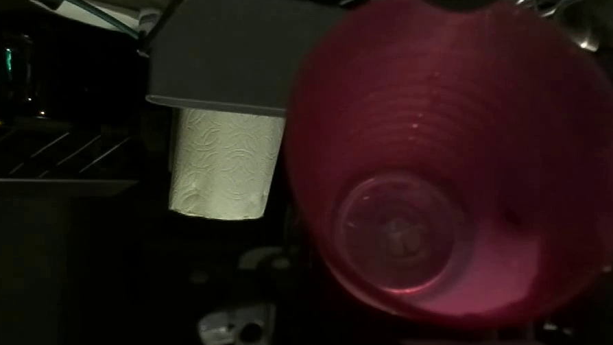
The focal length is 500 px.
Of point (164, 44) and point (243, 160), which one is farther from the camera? I'd go with point (243, 160).
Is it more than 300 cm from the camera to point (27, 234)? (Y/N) N
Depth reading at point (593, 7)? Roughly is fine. I'd say 13 cm.
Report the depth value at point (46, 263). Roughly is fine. Somewhere near 147 cm.
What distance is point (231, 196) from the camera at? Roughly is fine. It's about 64 cm away.
